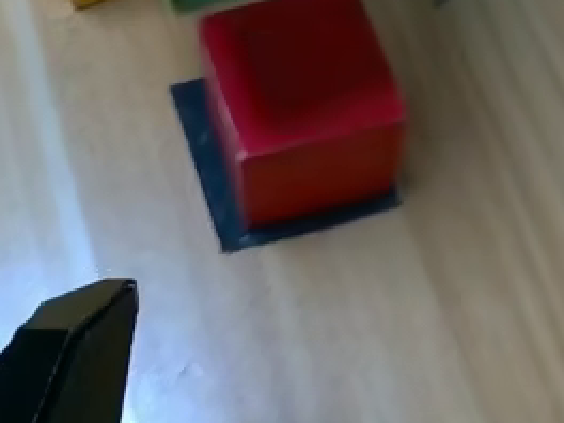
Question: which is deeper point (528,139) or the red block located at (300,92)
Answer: Looking at point (528,139) and the red block located at (300,92), the one further back is point (528,139).

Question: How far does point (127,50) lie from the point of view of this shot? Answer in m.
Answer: The distance from the camera to point (127,50) is 0.244 metres.

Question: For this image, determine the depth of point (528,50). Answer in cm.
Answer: Point (528,50) is at a depth of 24.4 centimetres.

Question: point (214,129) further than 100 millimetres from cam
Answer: yes

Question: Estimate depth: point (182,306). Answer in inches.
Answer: Measured from the camera, point (182,306) is 8.3 inches away.

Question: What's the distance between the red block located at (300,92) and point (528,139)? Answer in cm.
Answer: The real-world distance between the red block located at (300,92) and point (528,139) is approximately 7.4 centimetres.

